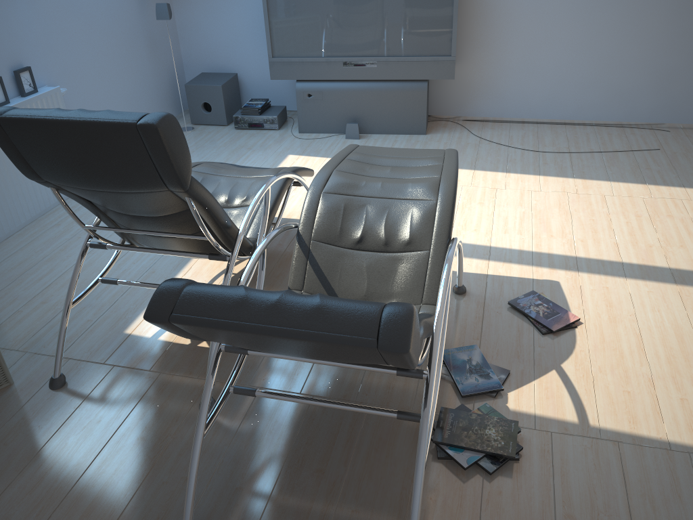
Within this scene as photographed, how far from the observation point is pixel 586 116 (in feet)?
18.3

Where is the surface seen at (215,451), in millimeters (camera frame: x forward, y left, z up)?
(2394, 522, -763)

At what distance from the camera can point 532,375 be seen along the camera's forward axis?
8.85ft

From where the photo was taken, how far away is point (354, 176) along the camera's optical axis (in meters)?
2.98

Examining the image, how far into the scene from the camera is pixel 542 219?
4002 mm

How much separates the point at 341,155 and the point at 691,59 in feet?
12.2

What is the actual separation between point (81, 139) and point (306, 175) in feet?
5.81

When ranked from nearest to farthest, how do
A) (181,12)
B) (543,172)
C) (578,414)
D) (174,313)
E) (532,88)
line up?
1. (174,313)
2. (578,414)
3. (543,172)
4. (532,88)
5. (181,12)

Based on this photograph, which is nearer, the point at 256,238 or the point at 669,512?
the point at 669,512

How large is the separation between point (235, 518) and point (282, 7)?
4420 mm

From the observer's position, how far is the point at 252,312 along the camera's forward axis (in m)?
1.59

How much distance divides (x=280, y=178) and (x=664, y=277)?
2.19 meters

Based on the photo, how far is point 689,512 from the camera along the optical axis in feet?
6.79

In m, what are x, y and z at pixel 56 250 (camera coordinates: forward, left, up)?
(3.91, 1.89, 0.06)

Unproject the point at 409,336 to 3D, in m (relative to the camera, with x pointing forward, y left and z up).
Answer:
(1.49, -0.16, -0.19)

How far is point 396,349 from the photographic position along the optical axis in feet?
4.83

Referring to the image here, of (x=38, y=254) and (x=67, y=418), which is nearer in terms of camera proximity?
(x=67, y=418)

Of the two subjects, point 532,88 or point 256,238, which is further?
point 532,88

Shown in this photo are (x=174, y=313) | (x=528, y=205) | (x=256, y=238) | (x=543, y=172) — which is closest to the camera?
(x=174, y=313)

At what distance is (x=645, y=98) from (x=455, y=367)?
394 centimetres

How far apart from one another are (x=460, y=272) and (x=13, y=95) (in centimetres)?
333

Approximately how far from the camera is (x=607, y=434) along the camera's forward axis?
2.38 m

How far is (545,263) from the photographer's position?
3.51m
